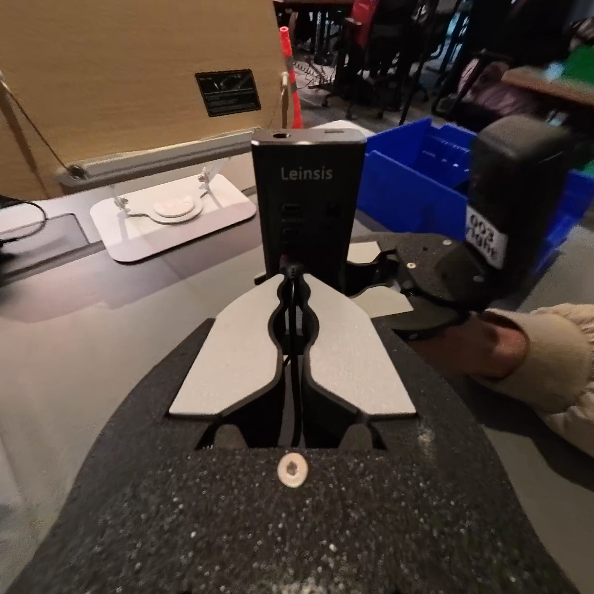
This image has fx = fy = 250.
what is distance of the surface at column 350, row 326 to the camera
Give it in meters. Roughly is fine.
0.09 meters.
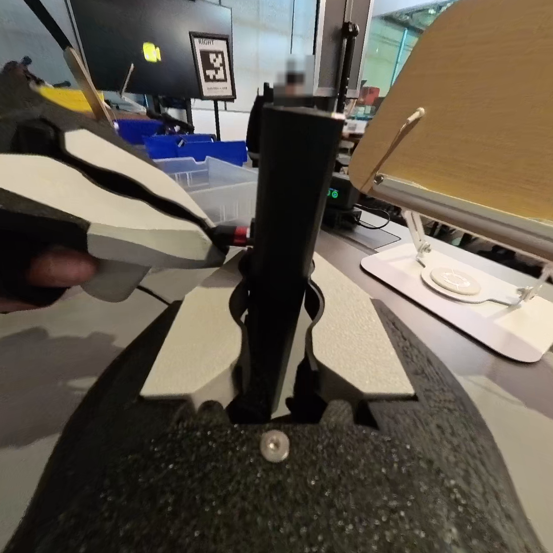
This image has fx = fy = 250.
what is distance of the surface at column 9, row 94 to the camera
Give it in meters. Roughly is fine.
0.11 meters.
